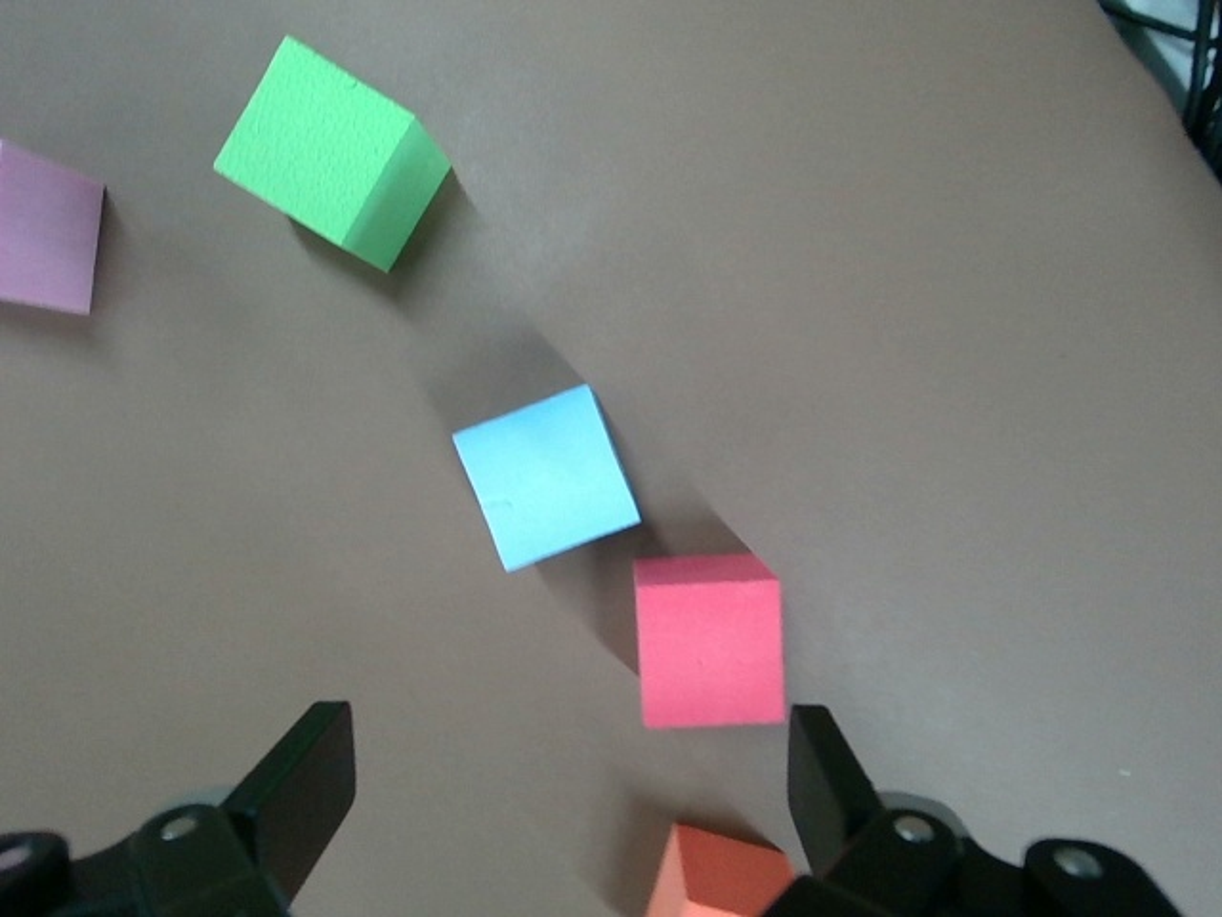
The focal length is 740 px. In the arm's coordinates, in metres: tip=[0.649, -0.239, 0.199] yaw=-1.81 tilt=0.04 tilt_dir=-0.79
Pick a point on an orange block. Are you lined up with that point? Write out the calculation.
Orange block: pixel (711, 877)
Where the gripper would land: (589, 570)
Gap right in the image ≈ 0.054 m
Gap up in the image ≈ -0.137 m
Image right, in the arm's axes = (cos(yaw), sin(yaw)) = (cos(-1.81), sin(-1.81)) = (-0.237, -0.972)
Image up, in the arm's axes = (-sin(yaw), cos(yaw)) = (0.972, -0.237)
Move = gap right × image right + gap up × image up = 0.054 × (-0.237, -0.972) + (-0.137) × (0.972, -0.237) = (-0.146, -0.020) m
Target = tip + move = (0.649, -0.239) + (-0.146, -0.020) = (0.503, -0.259) m
Distance to move = √((-0.146)² + (-0.020)²) = 0.147 m
Lined up (within 0.02 m)? 0.147 ≥ 0.02, so no
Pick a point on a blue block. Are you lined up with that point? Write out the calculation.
Blue block: pixel (545, 472)
Where the gripper would land: (589, 570)
Gap right in the image ≈ -0.016 m
Gap up in the image ≈ 0.053 m
Image right, in the arm's axes = (cos(yaw), sin(yaw)) = (cos(-1.81), sin(-1.81)) = (-0.237, -0.972)
Image up, in the arm's axes = (-sin(yaw), cos(yaw)) = (0.972, -0.237)
Move = gap right × image right + gap up × image up = -0.016 × (-0.237, -0.972) + 0.053 × (0.972, -0.237) = (0.055, 0.003) m
Target = tip + move = (0.649, -0.239) + (0.055, 0.003) = (0.704, -0.236) m
Distance to move = √(0.055² + 0.003²) = 0.055 m
Lined up (within 0.02 m)? 0.055 ≥ 0.02, so no
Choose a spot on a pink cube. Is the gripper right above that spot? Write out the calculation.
Pink cube: pixel (707, 610)
Where the gripper would land: (589, 570)
Gap right in the image ≈ 0.050 m
Gap up in the image ≈ -0.005 m
Image right, in the arm's axes = (cos(yaw), sin(yaw)) = (cos(-1.81), sin(-1.81)) = (-0.237, -0.972)
Image up, in the arm's axes = (-sin(yaw), cos(yaw)) = (0.972, -0.237)
Move = gap right × image right + gap up × image up = 0.050 × (-0.237, -0.972) + (-0.005) × (0.972, -0.237) = (-0.017, -0.047) m
Target = tip + move = (0.649, -0.239) + (-0.017, -0.047) = (0.632, -0.286) m
Distance to move = √((-0.017)² + (-0.047)²) = 0.050 m
Lined up (within 0.02 m)? 0.050 ≥ 0.02, so no
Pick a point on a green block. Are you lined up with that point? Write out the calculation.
Green block: pixel (319, 144)
Where the gripper would land: (589, 570)
Gap right in the image ≈ -0.102 m
Gap up in the image ≈ 0.185 m
Image right, in the arm's axes = (cos(yaw), sin(yaw)) = (cos(-1.81), sin(-1.81)) = (-0.237, -0.972)
Image up, in the arm's axes = (-sin(yaw), cos(yaw)) = (0.972, -0.237)
Move = gap right × image right + gap up × image up = -0.102 × (-0.237, -0.972) + 0.185 × (0.972, -0.237) = (0.204, 0.055) m
Target = tip + move = (0.649, -0.239) + (0.204, 0.055) = (0.853, -0.184) m
Distance to move = √(0.204² + 0.055²) = 0.211 m
Lined up (within 0.02 m)? 0.211 ≥ 0.02, so no
